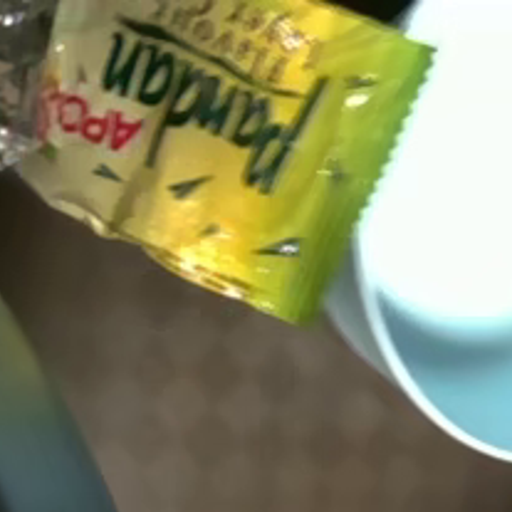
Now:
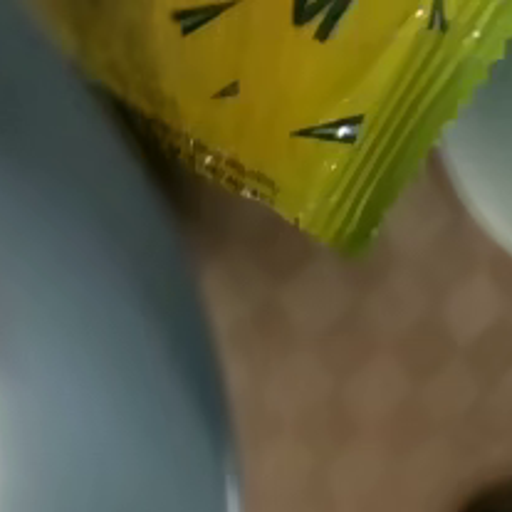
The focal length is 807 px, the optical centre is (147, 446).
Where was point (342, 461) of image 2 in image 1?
out of view
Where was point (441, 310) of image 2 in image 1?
[337, 415]
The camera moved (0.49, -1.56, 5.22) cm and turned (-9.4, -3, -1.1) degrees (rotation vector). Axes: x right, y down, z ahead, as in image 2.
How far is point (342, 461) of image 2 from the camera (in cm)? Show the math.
Same point in image 1: out of view, so can't triangulate
Depth by eye ≈ 17.1 cm
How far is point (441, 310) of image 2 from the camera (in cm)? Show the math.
Same point in image 1: (337, 415)
Lens distortion: small
With the camera's turn undone = (337, 415) rotated by (9.4, 3, 1.1) degrees = (388, 283)
Parallax in x = 388 − 441 = -53 px
Pixels from centre = 388 − 147 = 241 px
Depth = (focal length × move right − pixels from centre × move ahead) / parallax = (807 × 0.49 − 241 × 5.22) / (-53) = (395.43 − 1258.02) / (-53) = -862.59 / (-53) = 16.3 cm
